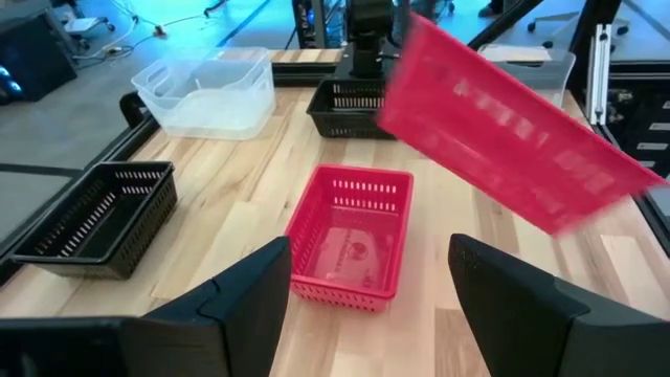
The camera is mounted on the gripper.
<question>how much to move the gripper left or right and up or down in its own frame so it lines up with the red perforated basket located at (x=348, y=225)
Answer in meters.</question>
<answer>Go 0.001 meters to the right and 0.122 meters down.</answer>
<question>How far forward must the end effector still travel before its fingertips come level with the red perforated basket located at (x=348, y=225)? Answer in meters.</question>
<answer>0.274 meters along the approach axis.</answer>
